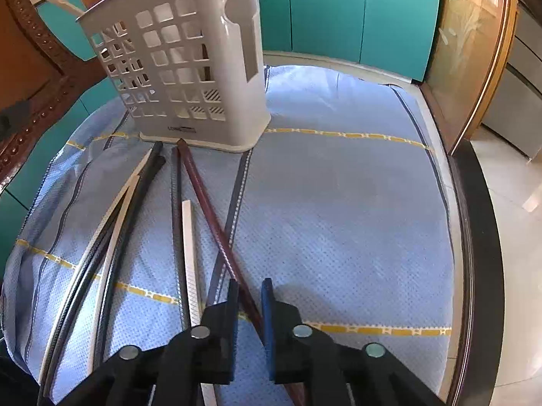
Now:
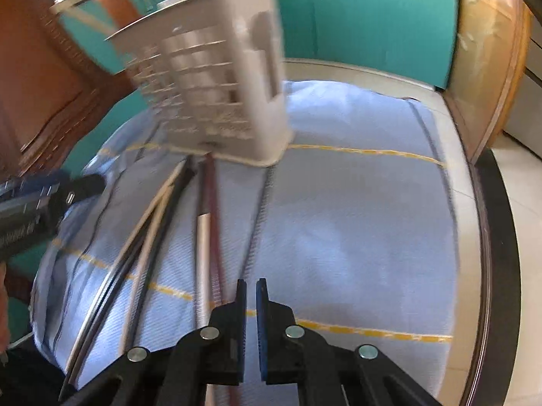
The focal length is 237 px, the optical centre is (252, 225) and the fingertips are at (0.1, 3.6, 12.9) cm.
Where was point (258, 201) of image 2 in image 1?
[235, 189]
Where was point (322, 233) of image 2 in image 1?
[307, 223]
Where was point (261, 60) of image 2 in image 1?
[237, 34]
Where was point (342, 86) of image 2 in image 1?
[323, 70]
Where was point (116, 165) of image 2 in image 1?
[82, 158]
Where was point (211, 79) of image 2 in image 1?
[182, 56]
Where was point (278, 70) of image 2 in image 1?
[256, 48]
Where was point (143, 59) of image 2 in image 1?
[112, 39]
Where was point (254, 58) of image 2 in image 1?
[230, 33]
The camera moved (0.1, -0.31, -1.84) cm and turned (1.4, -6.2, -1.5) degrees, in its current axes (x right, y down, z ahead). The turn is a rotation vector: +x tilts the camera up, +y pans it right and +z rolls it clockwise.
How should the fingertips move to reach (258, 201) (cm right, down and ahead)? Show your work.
Same point in image 1: (235, 189)
Lens distortion: small
Without the rotation = (235, 189) rotated by (-1.4, 6.2, 1.5) degrees = (262, 195)
Shift in y = 195 - 201 = -6 px, too small to triangulate
Estimated depth ≈ 19.0 cm
Right of the camera = (x - centre x) × depth / focal length = (258 - 252) × 19.0 / 237 = 0.5 cm
Down from the camera = (y - centre y) × depth / focal length = (201 - 225) × 19.0 / 237 = -1.9 cm
Offset = (right, down, depth) - fingertips = (0.5, -1.9, 19.0) - (0.1, 3.6, 12.9) = (0.4, -5.5, 6.1) cm
Between the fingers? no
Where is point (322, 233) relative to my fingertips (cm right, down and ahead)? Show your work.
Same point in image 1: (307, 223)
Lens distortion: too large to triangulate
Estimated depth ≈ 16.2 cm
Right of the camera = (x - centre x) × depth / focal length = (322 - 252) × 16.2 / 237 = 4.8 cm
Down from the camera = (y - centre y) × depth / focal length = (233 - 225) × 16.2 / 237 = 0.5 cm
Offset = (right, down, depth) - fingertips = (4.8, 0.5, 16.2) - (0.1, 3.6, 12.9) = (4.7, -3.1, 3.3) cm
Between the fingers? no
